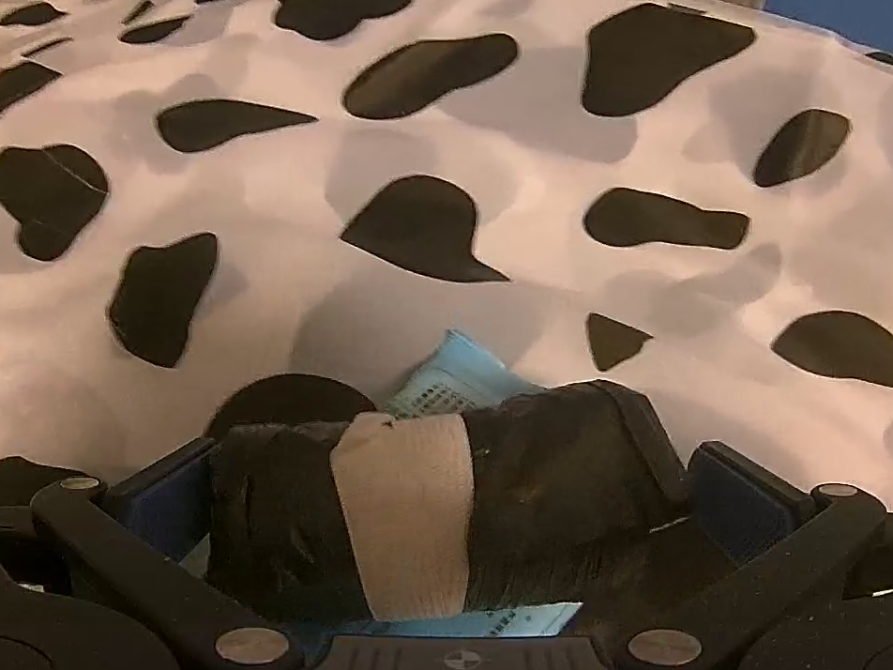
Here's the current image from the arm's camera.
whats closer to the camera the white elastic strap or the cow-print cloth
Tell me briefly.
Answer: Looks like the white elastic strap.
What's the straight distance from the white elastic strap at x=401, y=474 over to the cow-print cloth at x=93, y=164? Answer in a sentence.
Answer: It comes to 9 inches.
